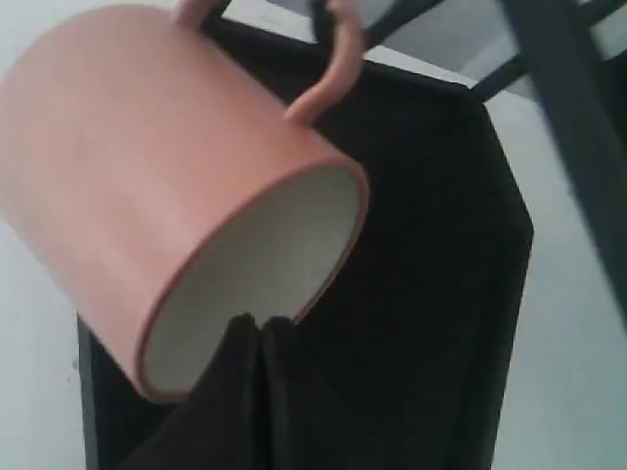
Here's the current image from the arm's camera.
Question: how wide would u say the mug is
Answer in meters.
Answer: It's about 0.097 m across.

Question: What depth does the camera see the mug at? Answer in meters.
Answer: It's roughly 0.129 m from the lens.

